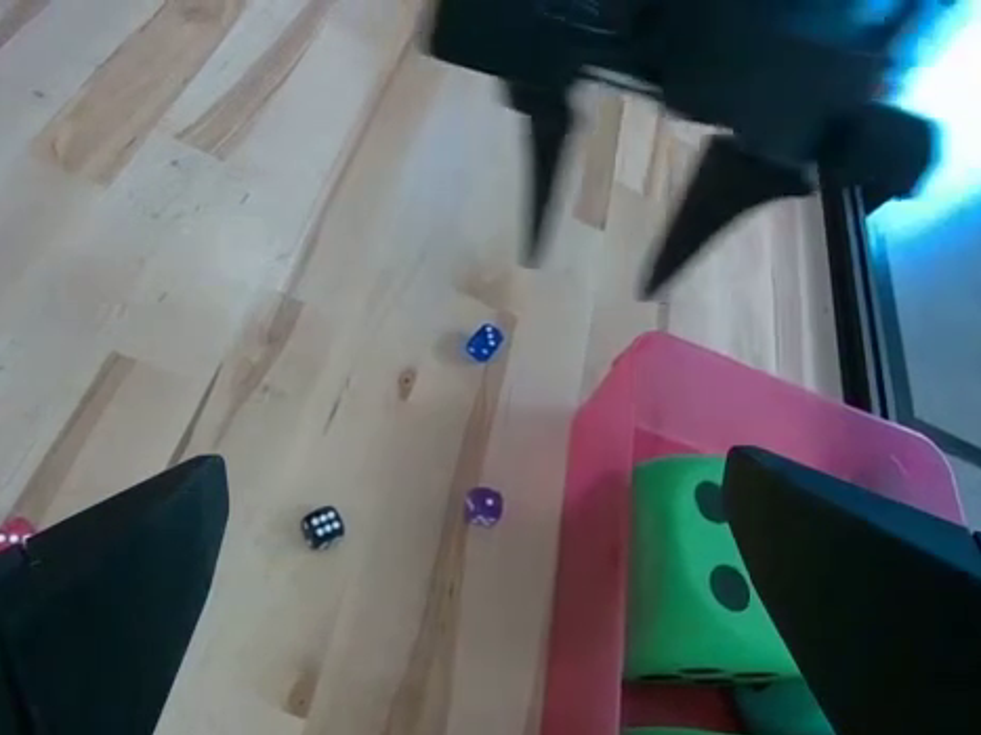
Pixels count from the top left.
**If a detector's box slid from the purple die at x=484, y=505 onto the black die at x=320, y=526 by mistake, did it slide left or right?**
left

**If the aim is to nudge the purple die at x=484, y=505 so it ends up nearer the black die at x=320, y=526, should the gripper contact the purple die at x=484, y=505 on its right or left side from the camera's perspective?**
right

